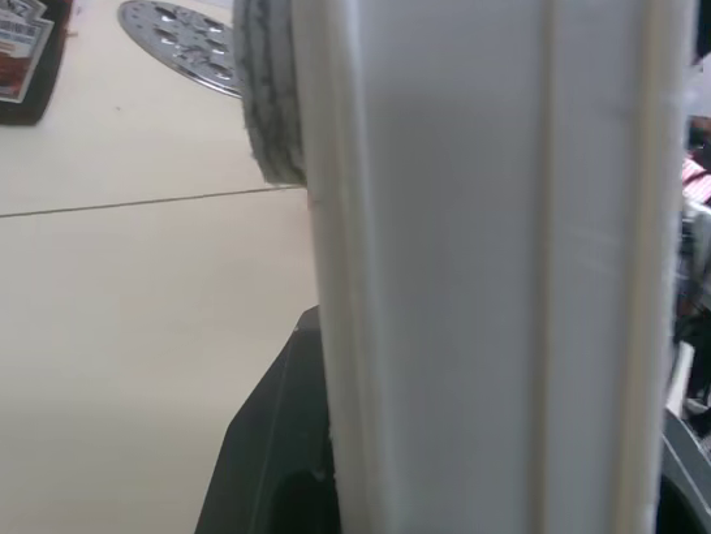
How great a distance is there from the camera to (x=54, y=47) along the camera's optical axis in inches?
11.62

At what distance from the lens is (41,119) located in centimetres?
31.8

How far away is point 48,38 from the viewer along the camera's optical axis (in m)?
0.291

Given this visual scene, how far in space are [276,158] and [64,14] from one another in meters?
0.304

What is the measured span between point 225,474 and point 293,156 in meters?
0.038

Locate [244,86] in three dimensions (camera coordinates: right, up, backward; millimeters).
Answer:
(-12, 20, -58)

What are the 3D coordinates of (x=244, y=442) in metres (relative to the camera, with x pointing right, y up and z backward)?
(-0.013, -0.021, -0.062)

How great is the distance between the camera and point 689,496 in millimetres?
60

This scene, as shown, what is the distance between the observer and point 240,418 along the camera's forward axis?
0.065m

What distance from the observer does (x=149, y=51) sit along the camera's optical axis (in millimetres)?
450

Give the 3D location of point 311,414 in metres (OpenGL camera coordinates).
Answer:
(-0.005, -0.018, -0.064)

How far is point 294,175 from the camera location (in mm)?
61

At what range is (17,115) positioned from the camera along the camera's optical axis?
0.308 metres

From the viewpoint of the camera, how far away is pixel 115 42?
1.431 feet
